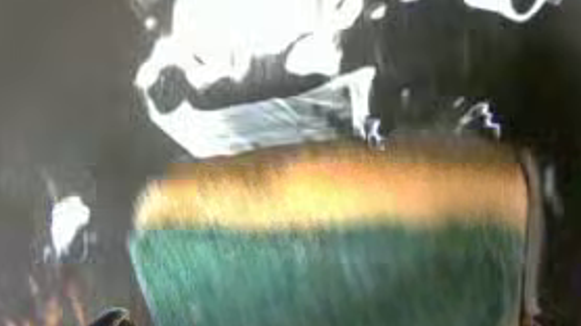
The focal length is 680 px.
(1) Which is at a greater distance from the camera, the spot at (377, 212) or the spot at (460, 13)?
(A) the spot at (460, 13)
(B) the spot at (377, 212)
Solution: A
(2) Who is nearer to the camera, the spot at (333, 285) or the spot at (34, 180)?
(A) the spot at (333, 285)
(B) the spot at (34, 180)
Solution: A
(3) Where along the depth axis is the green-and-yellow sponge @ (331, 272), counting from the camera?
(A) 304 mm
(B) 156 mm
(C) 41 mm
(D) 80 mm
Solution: D
